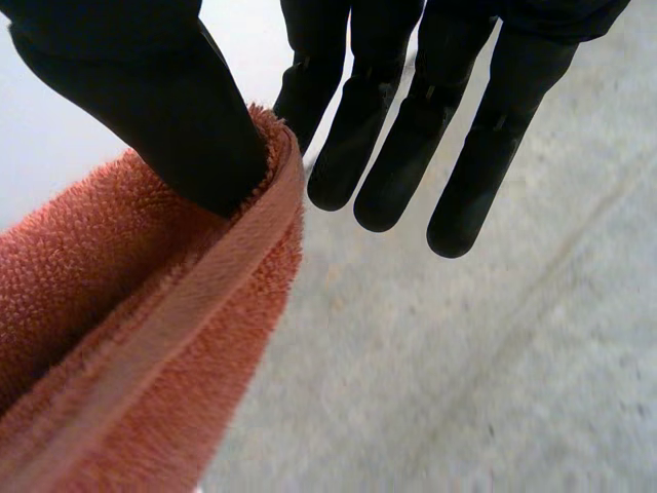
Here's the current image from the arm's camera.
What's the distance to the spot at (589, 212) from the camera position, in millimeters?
about 635mm
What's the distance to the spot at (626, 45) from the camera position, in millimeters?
about 735mm
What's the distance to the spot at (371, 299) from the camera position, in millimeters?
about 746mm
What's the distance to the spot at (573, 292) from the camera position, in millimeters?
about 596mm
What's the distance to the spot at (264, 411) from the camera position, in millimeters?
about 732mm
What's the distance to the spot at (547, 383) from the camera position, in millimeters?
about 561mm
